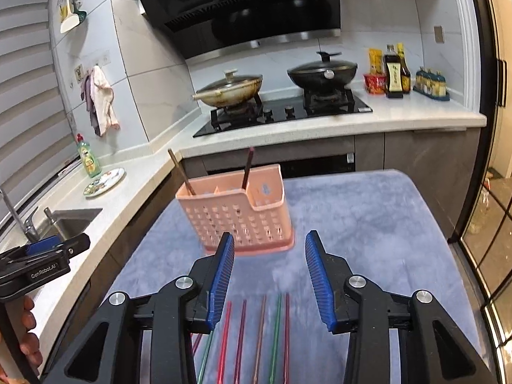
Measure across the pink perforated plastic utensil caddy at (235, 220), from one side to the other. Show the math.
True size ≈ 15.7 cm
Edges: (227, 172), (241, 254)
Apparent size = sqrt((241 - 227)^2 + (254 - 172)^2) = 83 px
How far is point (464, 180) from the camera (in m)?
0.801
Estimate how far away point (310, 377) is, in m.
0.208
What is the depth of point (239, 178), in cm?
41.4
